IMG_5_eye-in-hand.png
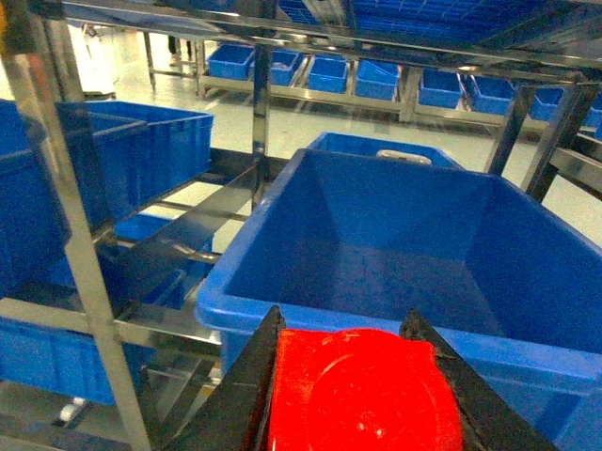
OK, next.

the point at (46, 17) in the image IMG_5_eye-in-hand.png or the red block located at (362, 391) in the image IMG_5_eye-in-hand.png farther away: point at (46, 17) in the image IMG_5_eye-in-hand.png
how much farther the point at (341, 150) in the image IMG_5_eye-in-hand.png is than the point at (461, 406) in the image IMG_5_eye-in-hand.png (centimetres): 98.6
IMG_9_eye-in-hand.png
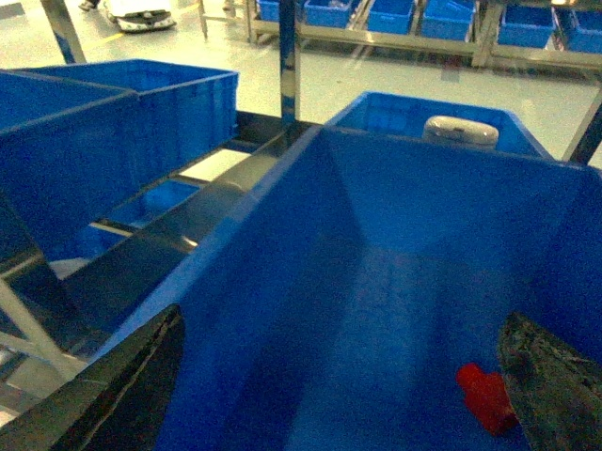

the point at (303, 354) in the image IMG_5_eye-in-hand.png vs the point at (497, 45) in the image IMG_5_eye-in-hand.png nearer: point at (303, 354) in the image IMG_5_eye-in-hand.png
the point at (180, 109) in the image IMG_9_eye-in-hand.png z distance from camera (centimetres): 75.8
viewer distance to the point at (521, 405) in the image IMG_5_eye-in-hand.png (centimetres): 23.4
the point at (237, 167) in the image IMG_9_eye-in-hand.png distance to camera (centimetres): 70.1
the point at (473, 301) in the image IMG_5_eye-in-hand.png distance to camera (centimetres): 58.5
